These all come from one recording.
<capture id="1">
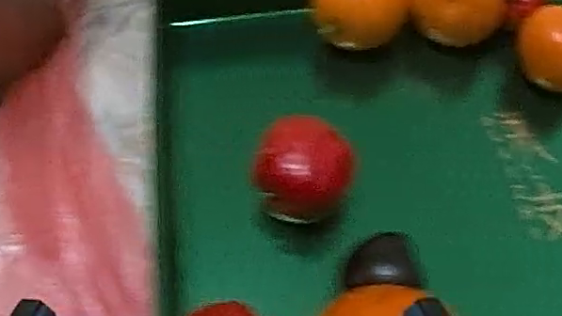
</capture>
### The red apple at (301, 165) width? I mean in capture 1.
34mm

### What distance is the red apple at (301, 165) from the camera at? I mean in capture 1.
187mm

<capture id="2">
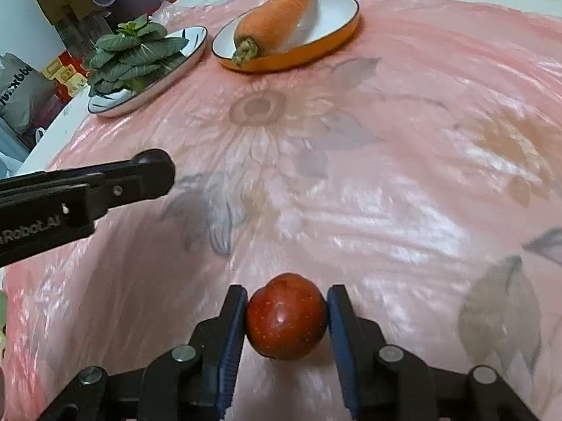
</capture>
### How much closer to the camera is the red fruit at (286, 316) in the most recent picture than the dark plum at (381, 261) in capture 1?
72mm

